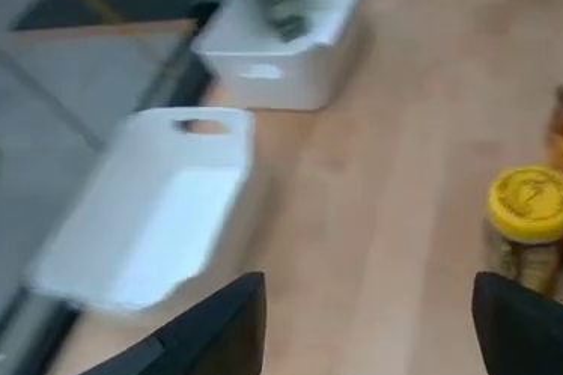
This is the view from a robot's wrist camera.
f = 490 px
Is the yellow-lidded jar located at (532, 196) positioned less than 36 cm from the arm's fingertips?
Yes.
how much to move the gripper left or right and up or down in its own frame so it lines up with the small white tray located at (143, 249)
Left 18.7 cm and down 13.8 cm.
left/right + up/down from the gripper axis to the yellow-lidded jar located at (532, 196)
Right 10.8 cm and down 2.9 cm.
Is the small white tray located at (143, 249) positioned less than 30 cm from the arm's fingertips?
No.
